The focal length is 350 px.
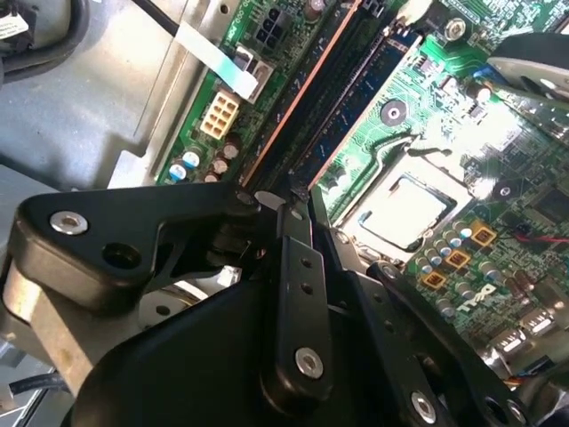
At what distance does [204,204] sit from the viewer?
101mm

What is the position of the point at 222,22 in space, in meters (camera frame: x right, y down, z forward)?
(-0.026, -0.082, 0.151)

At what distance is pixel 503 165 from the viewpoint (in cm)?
17.2

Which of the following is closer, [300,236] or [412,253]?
[300,236]

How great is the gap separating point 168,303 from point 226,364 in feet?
0.62

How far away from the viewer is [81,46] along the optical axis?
0.16 meters

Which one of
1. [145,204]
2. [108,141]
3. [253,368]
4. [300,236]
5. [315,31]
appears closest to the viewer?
[253,368]

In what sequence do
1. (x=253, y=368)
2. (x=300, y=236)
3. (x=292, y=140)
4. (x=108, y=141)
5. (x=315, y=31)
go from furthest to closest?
1. (x=108, y=141)
2. (x=292, y=140)
3. (x=315, y=31)
4. (x=300, y=236)
5. (x=253, y=368)

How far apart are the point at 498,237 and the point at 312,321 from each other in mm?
165

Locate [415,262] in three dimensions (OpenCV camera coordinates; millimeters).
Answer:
(76, 29, 201)

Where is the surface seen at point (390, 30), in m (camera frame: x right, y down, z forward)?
(0.041, -0.069, 0.133)

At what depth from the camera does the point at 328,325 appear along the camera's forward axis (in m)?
0.07

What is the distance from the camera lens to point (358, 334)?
83mm

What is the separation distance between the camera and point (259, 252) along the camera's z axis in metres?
0.11

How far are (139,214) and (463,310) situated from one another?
21.5cm

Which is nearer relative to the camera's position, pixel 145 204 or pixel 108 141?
pixel 145 204

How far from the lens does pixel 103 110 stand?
0.18 meters

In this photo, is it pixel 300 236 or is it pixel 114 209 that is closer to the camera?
pixel 114 209

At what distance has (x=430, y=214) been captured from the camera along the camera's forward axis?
0.18 metres

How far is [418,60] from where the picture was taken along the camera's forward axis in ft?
0.48

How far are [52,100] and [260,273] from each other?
155 mm

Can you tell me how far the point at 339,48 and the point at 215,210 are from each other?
8.6cm

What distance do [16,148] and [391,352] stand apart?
0.700ft
